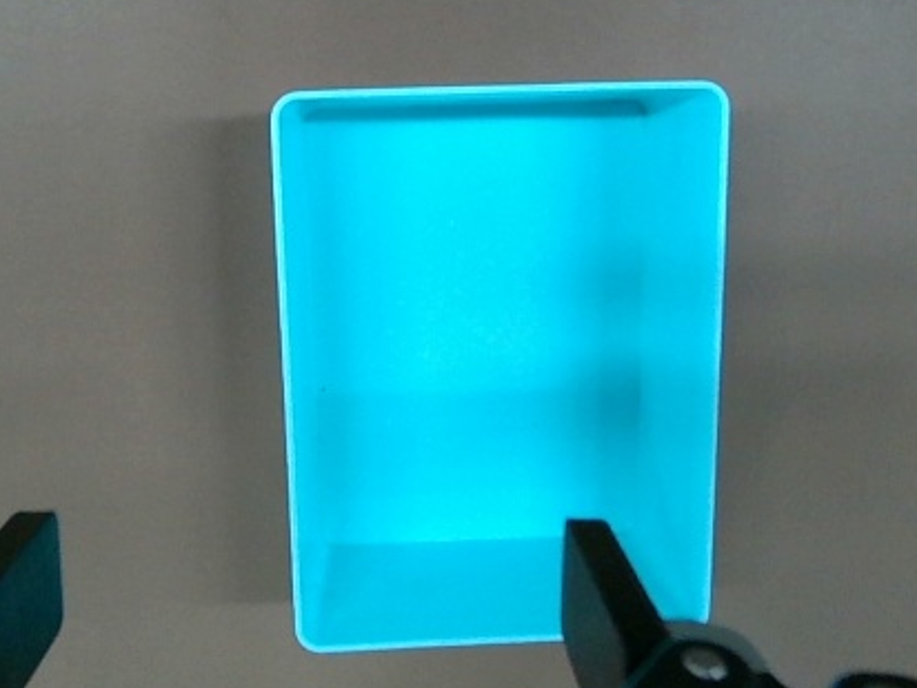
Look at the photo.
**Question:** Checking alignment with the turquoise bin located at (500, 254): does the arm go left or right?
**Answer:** Right.

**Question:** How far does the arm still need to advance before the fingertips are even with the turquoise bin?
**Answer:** 38.8 centimeters.

